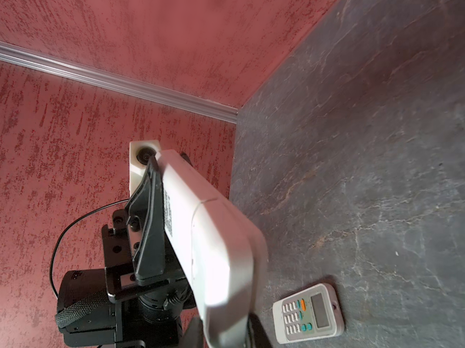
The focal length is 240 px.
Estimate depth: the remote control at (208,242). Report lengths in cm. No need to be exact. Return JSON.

{"result_cm": 9}

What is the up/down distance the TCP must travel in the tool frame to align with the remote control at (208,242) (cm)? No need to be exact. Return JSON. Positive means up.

{"up_cm": 3}

